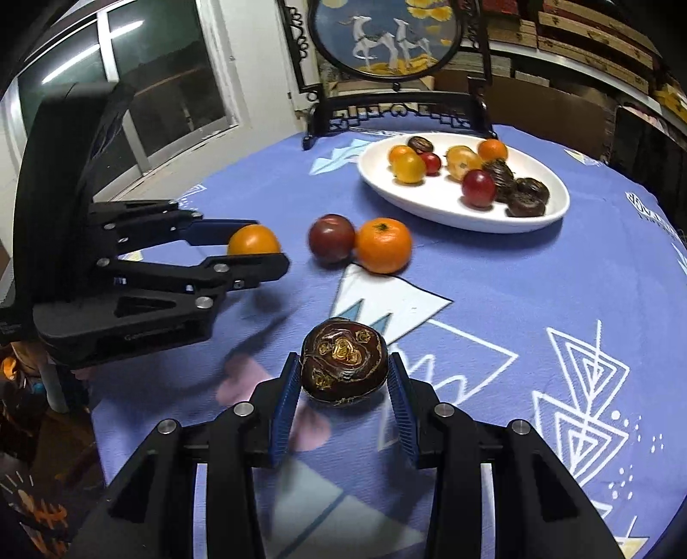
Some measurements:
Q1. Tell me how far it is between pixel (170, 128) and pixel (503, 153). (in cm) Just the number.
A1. 139.8

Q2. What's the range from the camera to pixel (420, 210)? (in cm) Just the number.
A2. 20.5

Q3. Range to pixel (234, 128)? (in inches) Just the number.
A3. 43.2

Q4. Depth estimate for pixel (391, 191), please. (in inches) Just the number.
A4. 8.4

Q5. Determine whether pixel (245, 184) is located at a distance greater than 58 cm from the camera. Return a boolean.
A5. False

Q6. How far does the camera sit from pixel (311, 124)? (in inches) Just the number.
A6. 18.1

